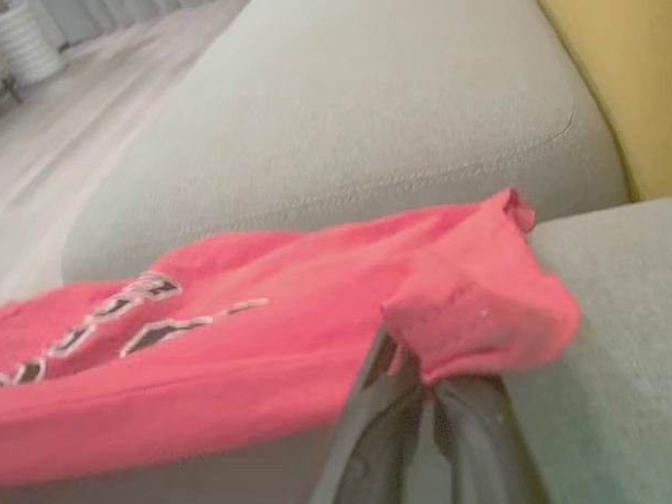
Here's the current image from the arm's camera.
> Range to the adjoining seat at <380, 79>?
55.5 cm
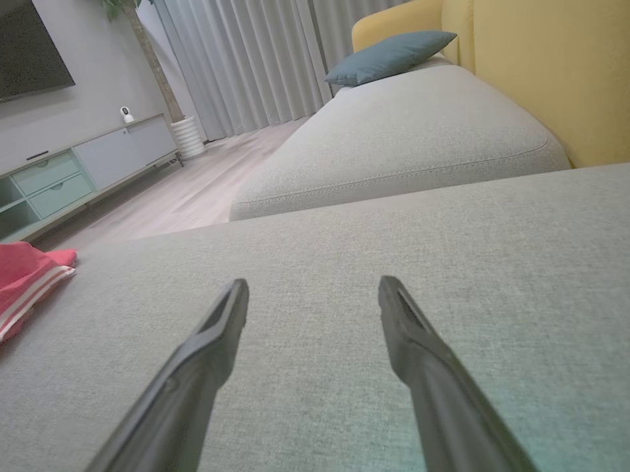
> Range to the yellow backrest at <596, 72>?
40.3 cm
